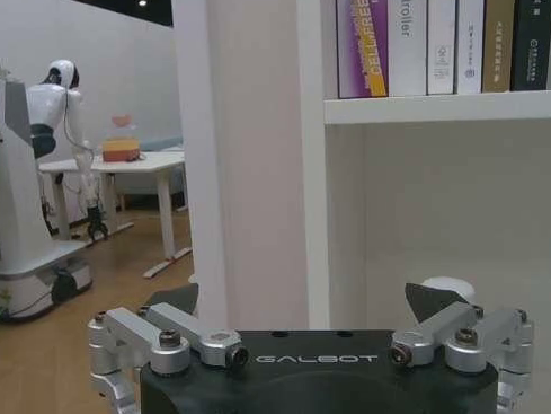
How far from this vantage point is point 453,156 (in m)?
0.529

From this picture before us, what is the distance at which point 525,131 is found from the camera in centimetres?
49.9

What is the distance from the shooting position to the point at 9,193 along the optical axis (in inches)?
88.77

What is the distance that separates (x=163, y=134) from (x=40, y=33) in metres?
1.708

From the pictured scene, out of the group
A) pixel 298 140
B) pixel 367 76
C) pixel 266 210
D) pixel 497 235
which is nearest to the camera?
pixel 367 76

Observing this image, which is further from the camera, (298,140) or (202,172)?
(202,172)

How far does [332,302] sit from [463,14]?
25.5 centimetres

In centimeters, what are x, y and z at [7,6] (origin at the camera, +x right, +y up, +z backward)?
(-234.6, 175.5, -379.4)

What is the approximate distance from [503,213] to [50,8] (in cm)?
471.5

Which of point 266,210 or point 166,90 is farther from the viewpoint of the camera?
point 166,90

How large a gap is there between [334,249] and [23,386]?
1955mm

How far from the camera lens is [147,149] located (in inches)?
173.99

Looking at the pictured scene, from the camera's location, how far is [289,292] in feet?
2.161

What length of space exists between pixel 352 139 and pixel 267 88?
182mm

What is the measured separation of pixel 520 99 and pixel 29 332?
2.556m

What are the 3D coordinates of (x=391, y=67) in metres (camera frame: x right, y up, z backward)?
(0.097, 0.117, -0.365)

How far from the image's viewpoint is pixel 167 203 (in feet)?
9.787

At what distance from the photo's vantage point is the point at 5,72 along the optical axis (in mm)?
2262

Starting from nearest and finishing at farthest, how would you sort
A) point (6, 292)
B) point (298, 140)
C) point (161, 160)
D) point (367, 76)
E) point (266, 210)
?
1. point (367, 76)
2. point (298, 140)
3. point (266, 210)
4. point (6, 292)
5. point (161, 160)

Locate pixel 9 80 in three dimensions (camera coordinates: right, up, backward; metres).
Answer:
(-1.346, 0.639, -2.213)

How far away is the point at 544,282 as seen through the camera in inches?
20.90

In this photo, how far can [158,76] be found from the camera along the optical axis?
17.213 feet

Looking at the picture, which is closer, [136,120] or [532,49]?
[532,49]
